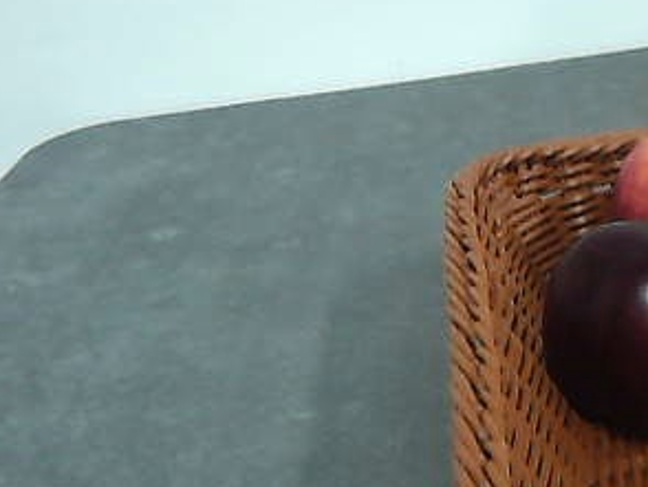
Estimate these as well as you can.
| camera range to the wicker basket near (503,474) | 23 centimetres |
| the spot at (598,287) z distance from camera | 29 centimetres |
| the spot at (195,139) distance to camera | 71 centimetres |
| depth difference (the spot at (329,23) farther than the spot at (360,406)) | 33 centimetres |
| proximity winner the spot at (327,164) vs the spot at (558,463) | the spot at (558,463) |
